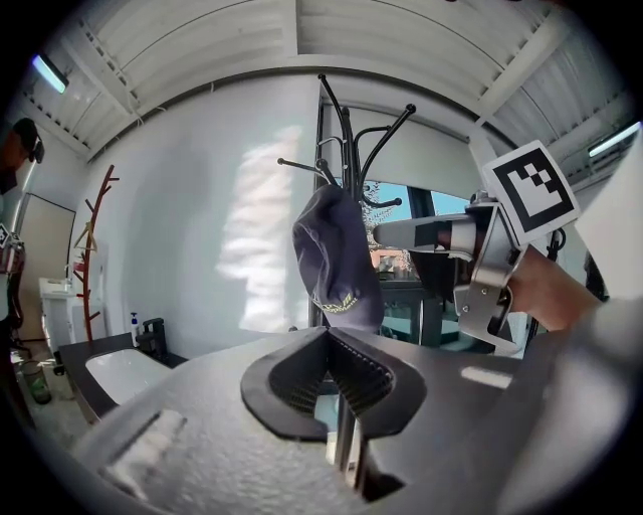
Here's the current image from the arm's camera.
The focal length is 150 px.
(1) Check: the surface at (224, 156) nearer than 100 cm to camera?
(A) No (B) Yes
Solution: B
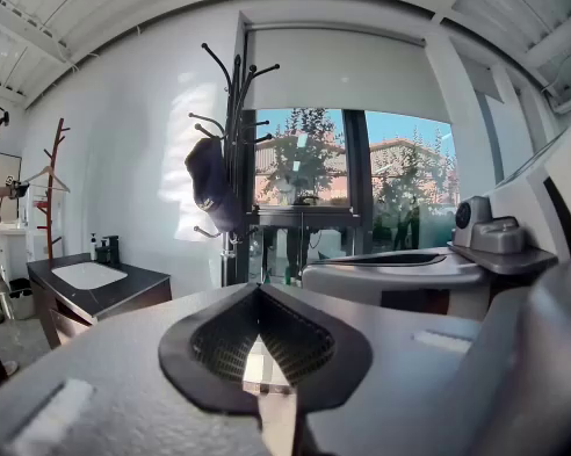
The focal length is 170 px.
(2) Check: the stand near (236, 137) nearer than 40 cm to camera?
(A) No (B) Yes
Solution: A
